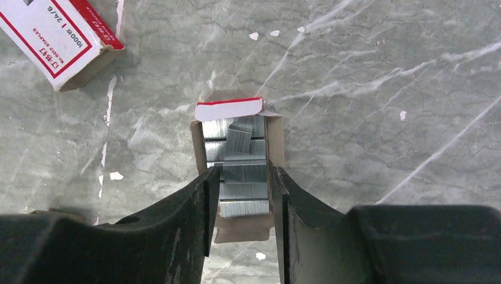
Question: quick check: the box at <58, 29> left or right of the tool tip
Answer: Left.

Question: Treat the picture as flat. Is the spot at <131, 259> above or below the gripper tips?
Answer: Below.

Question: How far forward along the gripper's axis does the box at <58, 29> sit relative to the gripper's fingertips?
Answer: Approx. 3.4 cm.

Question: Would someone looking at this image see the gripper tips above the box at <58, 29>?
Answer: No.

